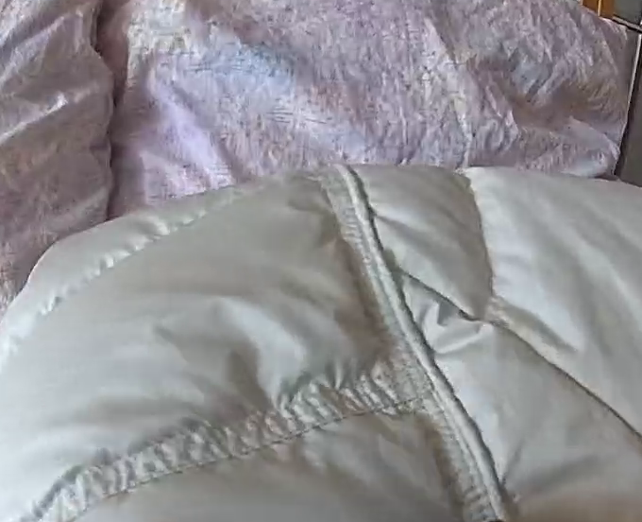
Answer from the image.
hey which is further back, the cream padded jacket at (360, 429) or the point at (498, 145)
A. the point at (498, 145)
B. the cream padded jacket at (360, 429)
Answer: A.
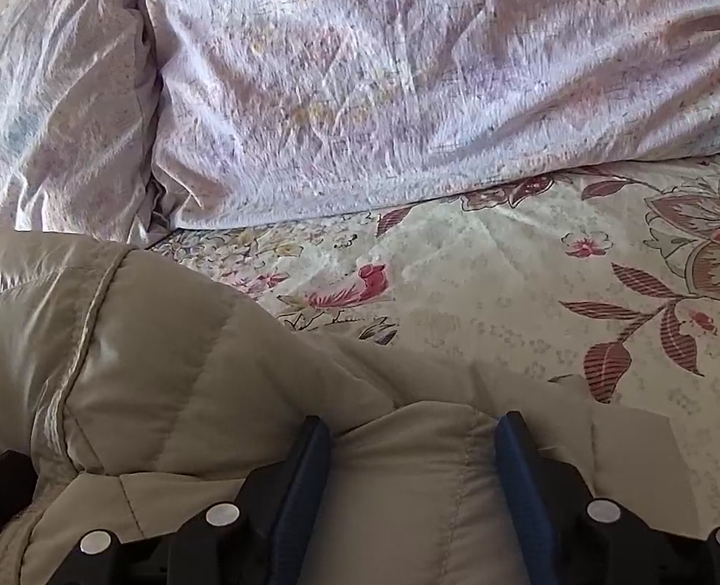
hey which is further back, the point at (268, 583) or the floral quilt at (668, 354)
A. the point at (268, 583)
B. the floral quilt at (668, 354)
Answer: B.
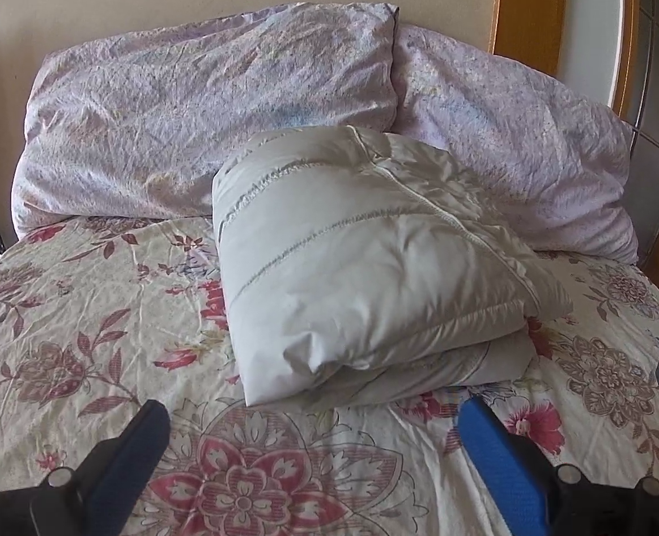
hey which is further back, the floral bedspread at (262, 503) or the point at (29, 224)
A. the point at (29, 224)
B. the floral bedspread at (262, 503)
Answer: A.
